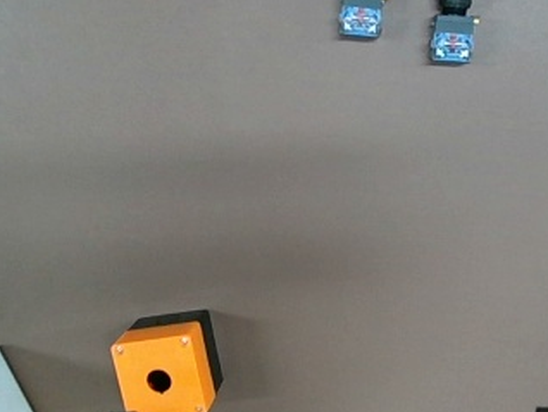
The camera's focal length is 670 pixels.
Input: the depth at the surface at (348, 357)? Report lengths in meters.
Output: 0.654 m
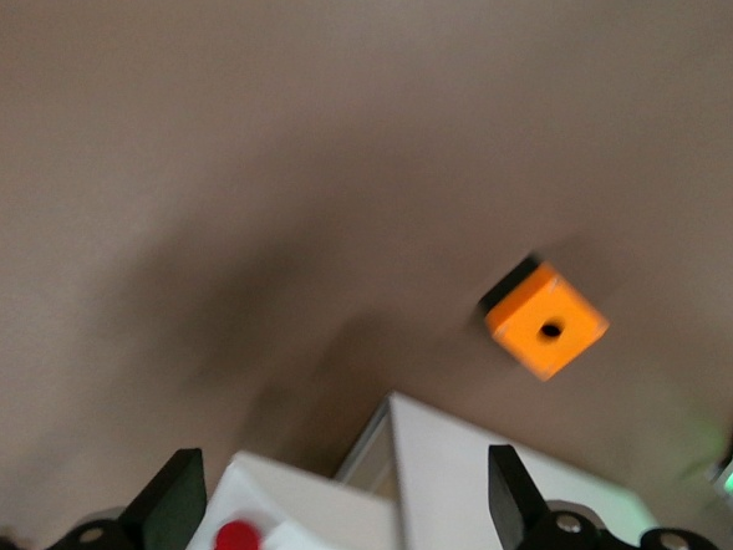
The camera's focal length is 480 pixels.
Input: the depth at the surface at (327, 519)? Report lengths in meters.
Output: 0.350 m
